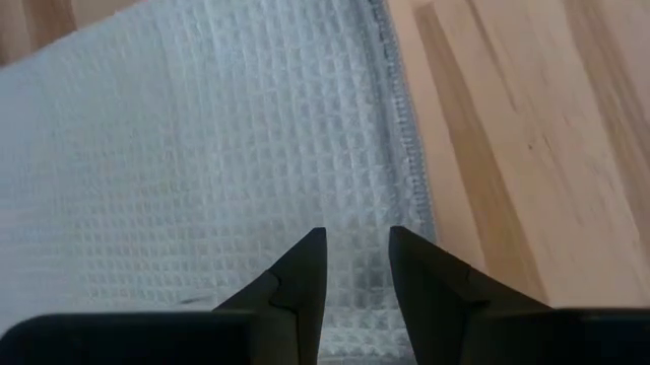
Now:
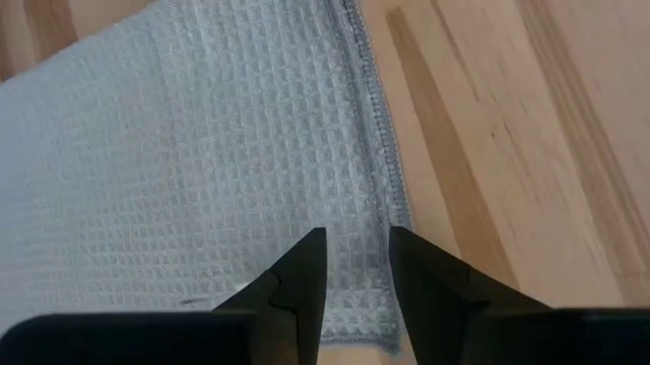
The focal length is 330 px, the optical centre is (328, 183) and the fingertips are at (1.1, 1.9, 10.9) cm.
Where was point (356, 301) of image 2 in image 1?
[373, 321]
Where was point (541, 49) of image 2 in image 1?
[590, 56]
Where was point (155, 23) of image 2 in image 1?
[161, 13]
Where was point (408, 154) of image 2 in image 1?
[436, 167]
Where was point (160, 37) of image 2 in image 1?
[166, 27]
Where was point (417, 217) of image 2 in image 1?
[444, 235]
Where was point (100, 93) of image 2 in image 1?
[99, 86]
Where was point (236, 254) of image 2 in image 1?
[242, 264]
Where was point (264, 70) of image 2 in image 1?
[279, 67]
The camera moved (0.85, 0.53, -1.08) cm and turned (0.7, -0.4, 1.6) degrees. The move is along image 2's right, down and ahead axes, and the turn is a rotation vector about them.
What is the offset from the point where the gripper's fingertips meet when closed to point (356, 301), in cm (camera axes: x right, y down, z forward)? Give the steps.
Match in image 1: (373, 321)
Lens distortion: small
With the camera's turn undone = (373, 321) rotated by (-0.7, 0.4, -1.6) degrees = (380, 325)
Shift in x = 380 - 356 = 24 px
Pixels from centre = 380 - 328 = 52 px
Depth = (focal length × move right - pixels from centre × move ahead) / shift = (330 × 0.85 - 52 × (-1.08)) / 24 = (280.5 - (-56.16)) / 24 = 336.66 / 24 = 14.0 cm
Right of the camera = (x - centre x) × depth / focal length = (356 - 328) × 14.0 / 330 = 1.2 cm
Down from the camera = (y - centre y) × depth / focal length = (301 - 183) × 14.0 / 330 = 5.0 cm
Offset = (right, down, depth) - fingertips = (1.2, 5.0, 14.0) - (1.1, 1.9, 10.9) = (0.1, 3.1, 3.1) cm
Between the fingers? no
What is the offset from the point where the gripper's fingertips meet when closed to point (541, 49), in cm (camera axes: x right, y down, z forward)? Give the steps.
Match in image 1: (590, 56)
Lens distortion: small
With the camera's turn undone = (590, 56) rotated by (-0.7, 0.4, -1.6) degrees = (589, 53)
Shift in x = 589 - 541 = 48 px
Pixels from centre = 589 - 328 = 261 px
Depth = (focal length × move right - pixels from centre × move ahead) / shift = (330 × 0.85 - 261 × (-1.08)) / 48 = (280.5 - (-281.88)) / 48 = 562.38 / 48 = 11.7 cm
Right of the camera ≈ 7.7 cm
Down from the camera ≈ -4.8 cm
Offset = (right, down, depth) - fingertips = (7.7, -4.8, 11.7) - (1.1, 1.9, 10.9) = (6.6, -6.7, 0.8) cm
Between the fingers? no
